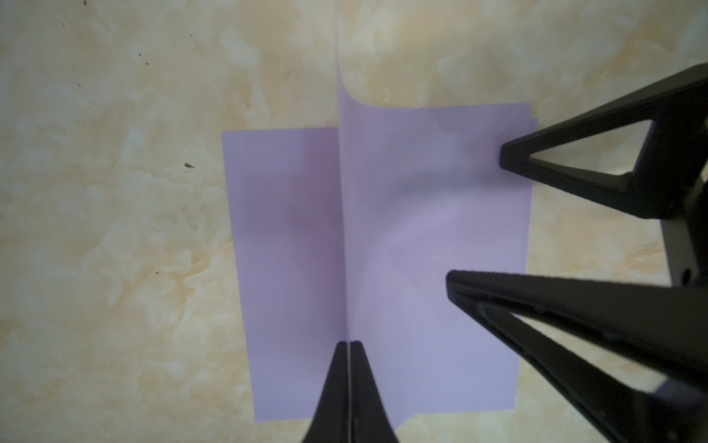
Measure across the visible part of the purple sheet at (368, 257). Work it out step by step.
Actual span ≈ 19.7 cm
Edges: (235, 251), (524, 265)
Apparent span = √((524 − 235)² + (265 − 251)²) = 289 px
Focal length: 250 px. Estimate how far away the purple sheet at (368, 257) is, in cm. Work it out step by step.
Depth = focal length × actual span / apparent span = 250 × 19.7 / 289 = 17.0 cm
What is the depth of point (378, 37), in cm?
14.5
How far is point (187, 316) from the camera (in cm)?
17.4
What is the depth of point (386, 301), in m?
0.172
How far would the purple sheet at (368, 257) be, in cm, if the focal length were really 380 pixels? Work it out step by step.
Depth = focal length × actual span / apparent span = 380 × 19.7 / 289 = 25.9 cm
